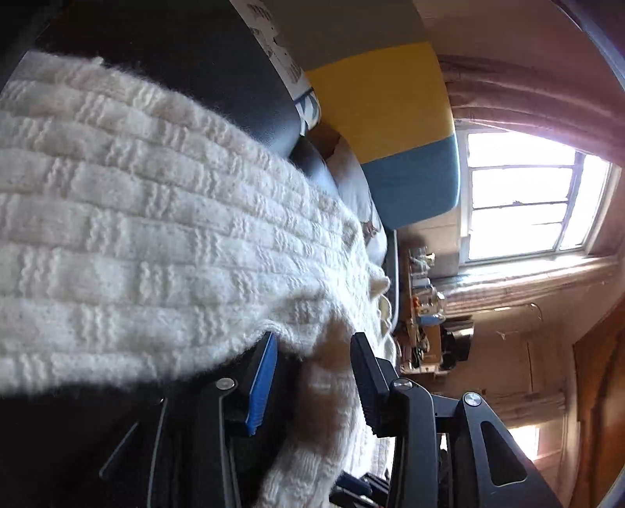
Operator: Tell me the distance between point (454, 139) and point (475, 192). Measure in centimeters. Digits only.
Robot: 60.0
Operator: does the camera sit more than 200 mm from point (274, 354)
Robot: no
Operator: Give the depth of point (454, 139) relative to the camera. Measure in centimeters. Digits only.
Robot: 68.9
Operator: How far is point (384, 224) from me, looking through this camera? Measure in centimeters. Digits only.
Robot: 99.8
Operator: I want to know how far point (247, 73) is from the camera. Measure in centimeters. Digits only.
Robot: 14.4
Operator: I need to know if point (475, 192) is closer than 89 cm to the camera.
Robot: no
